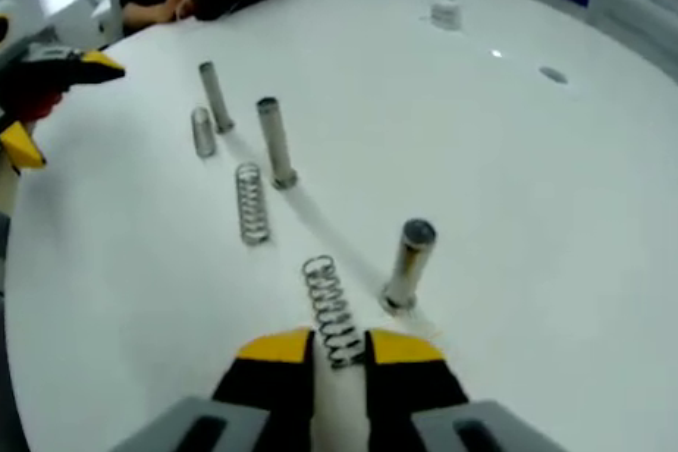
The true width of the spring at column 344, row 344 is 17 millimetres.
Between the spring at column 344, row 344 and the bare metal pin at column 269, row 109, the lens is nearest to the spring.
